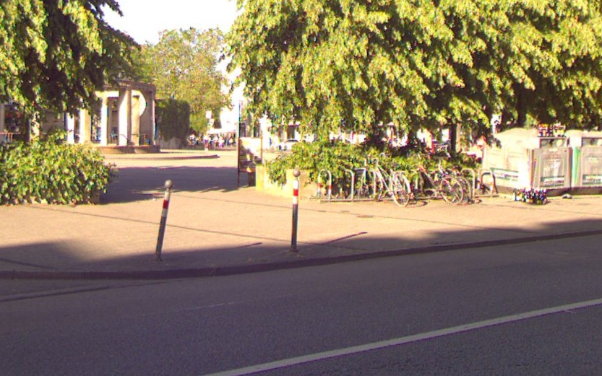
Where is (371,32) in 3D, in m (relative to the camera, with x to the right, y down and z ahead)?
(1.58, -3.42, 16.42)

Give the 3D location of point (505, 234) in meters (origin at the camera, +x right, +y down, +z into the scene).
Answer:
(3.20, 0.68, 12.06)

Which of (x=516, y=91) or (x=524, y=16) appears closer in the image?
(x=524, y=16)

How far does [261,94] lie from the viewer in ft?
57.2

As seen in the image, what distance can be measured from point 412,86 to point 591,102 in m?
7.10

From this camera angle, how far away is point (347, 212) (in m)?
13.5

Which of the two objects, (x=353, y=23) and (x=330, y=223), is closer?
(x=330, y=223)

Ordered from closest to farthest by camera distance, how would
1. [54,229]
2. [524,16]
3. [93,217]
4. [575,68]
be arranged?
[54,229] < [93,217] < [524,16] < [575,68]

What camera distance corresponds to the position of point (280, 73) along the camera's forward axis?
16.3 meters

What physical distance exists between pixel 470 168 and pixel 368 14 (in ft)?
17.6

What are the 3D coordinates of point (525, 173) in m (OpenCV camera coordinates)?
(5.25, -0.38, 17.92)

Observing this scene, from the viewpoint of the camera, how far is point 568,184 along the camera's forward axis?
1899 cm

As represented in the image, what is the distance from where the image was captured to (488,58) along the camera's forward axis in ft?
59.8

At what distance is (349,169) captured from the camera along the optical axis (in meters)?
16.5

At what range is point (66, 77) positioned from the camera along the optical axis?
43.8ft

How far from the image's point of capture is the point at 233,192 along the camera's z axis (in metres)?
16.2

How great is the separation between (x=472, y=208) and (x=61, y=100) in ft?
27.6

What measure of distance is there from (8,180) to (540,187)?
1259 centimetres

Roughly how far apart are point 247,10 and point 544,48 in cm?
806

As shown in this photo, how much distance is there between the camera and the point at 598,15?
20.6 meters

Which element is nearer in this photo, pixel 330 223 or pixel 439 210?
pixel 330 223

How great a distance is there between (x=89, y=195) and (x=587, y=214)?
9.67 m

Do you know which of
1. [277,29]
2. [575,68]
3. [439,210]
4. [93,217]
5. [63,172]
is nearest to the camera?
[93,217]
